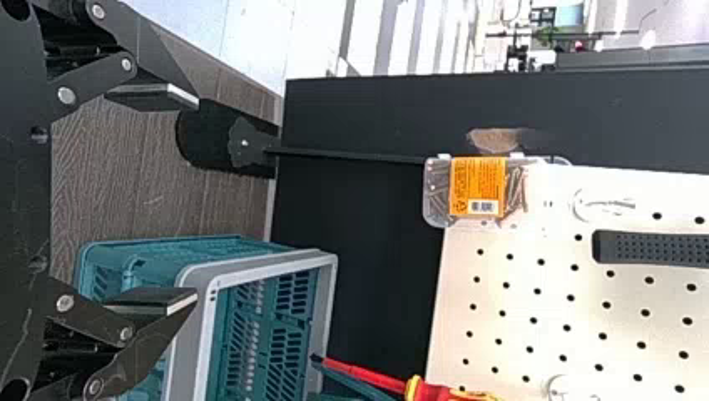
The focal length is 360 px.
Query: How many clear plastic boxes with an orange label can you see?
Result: There is one clear plastic box with an orange label.
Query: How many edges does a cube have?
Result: A cube has twelve edges.
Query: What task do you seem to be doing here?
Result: Sorting or tidying tools
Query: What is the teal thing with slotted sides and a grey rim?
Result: Crate
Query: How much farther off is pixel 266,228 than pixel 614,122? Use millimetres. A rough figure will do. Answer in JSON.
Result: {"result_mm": 155}
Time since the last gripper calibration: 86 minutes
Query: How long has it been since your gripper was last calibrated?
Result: It has been 86 minutes since my gripper was last calibrated.
